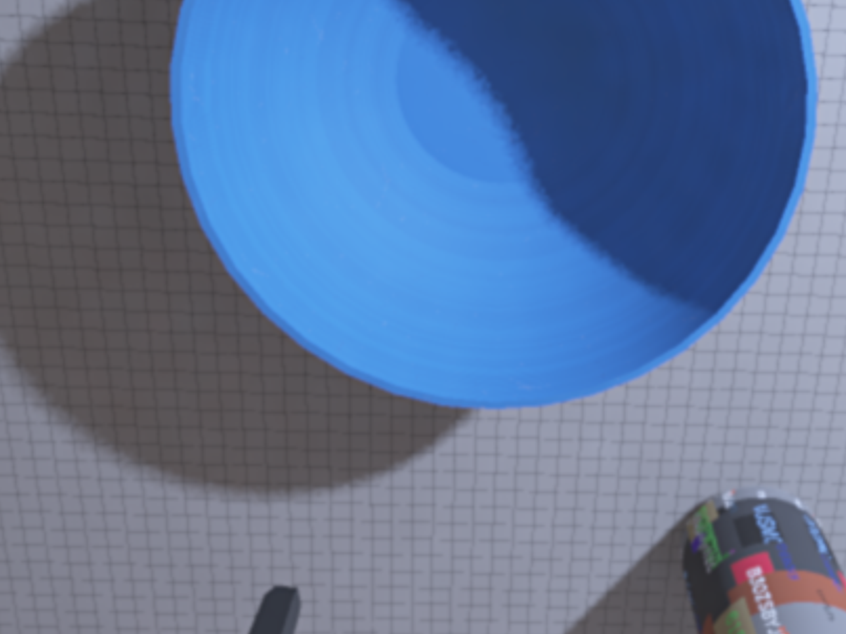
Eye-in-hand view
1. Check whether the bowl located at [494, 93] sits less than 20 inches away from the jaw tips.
Yep
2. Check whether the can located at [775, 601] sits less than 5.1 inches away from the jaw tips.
Nope
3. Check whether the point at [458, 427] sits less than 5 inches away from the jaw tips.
Nope
